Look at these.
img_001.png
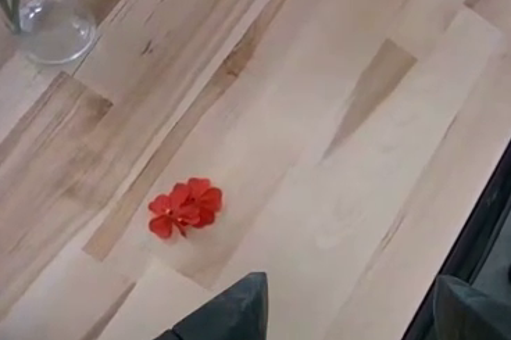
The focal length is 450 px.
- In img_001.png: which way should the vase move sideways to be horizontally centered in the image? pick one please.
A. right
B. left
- A
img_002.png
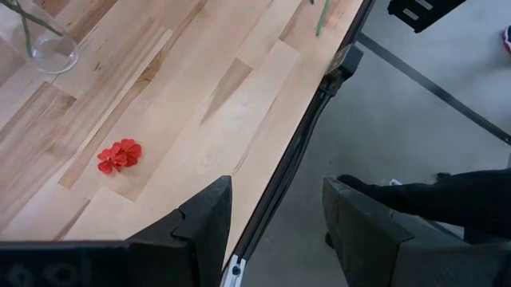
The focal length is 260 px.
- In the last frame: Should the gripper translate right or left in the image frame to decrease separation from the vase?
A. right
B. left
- B
